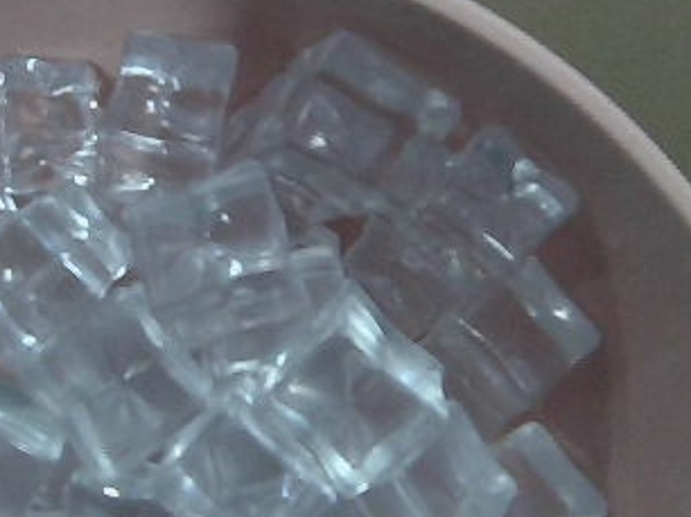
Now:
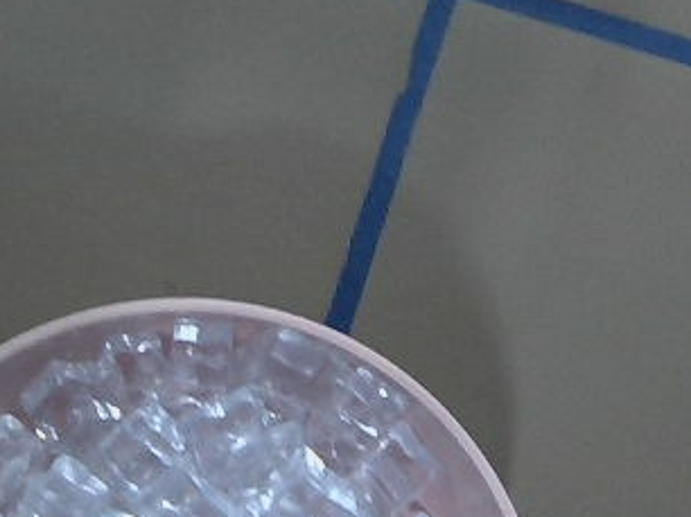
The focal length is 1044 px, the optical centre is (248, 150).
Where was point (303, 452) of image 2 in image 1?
[348, 294]
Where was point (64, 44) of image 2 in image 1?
out of view
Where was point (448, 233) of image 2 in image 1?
out of view
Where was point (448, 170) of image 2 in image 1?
out of view
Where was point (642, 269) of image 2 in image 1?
out of view
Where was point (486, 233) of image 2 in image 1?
out of view
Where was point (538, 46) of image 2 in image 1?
out of view
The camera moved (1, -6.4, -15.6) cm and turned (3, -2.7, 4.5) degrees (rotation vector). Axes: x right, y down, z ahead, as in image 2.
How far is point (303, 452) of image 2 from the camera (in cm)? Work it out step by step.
Same point in image 1: (348, 294)
Lens distortion: small
With the camera's turn undone = (348, 294) rotated by (-3, 2.7, -4.5) degrees = (412, 341)
Shift in y = 341 − 452 = -111 px
Pixels from centre = 341 − 150 = 191 px
Depth = (focal length × move down − pixels from centre × move ahead) ÷ shift = (1044 × (-6.4) − 191 × (-15.6)) ÷ (-111) = (-6681.6 − (-2979.6)) ÷ (-111) = -3702 ÷ (-111) = 33.4 cm
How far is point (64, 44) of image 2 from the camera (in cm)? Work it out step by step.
Same point in image 1: out of view, so can't triangulate
Depth by eye ≈ 38.5 cm
